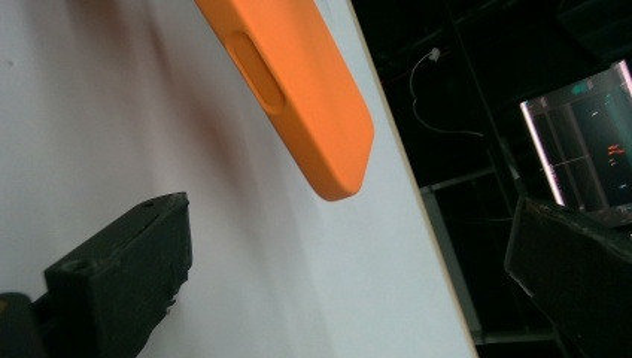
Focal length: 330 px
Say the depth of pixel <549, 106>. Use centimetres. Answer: 118.6 cm
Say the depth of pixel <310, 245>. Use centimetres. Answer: 20.5 cm
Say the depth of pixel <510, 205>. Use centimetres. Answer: 94.4 cm
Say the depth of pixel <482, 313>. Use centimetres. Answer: 150.6 cm
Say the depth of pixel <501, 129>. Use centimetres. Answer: 130.7 cm
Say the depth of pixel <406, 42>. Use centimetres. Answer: 145.7 cm
